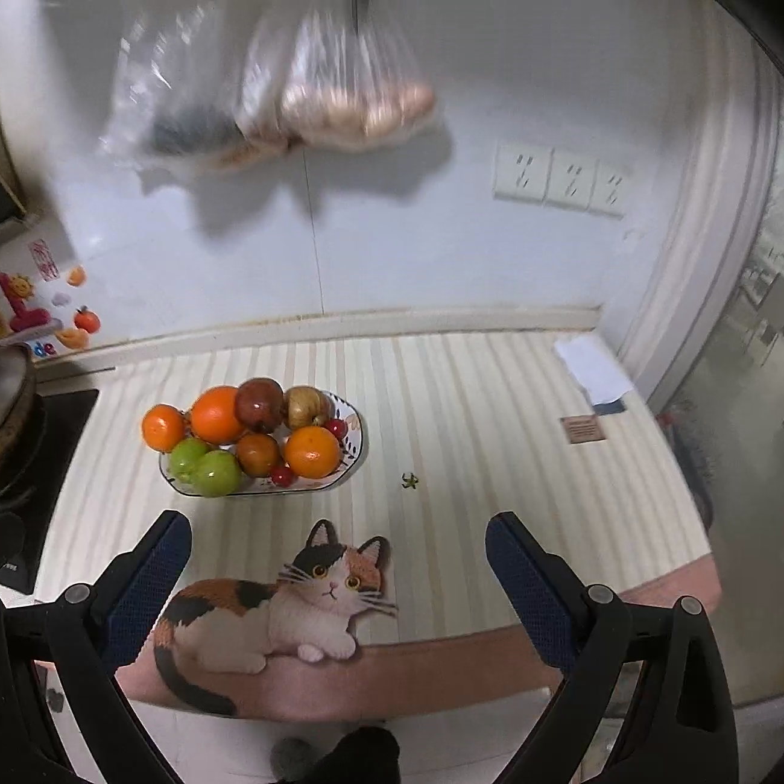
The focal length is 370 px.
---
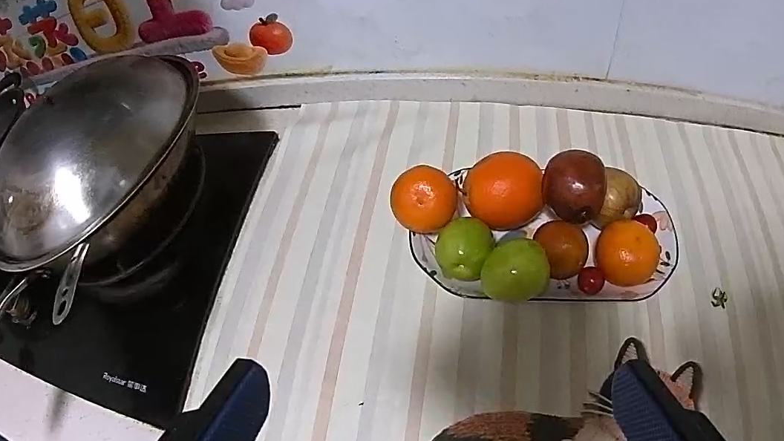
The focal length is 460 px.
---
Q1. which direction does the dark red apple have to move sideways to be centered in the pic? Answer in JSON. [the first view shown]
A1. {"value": "right"}

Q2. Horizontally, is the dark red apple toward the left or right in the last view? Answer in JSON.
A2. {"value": "right"}

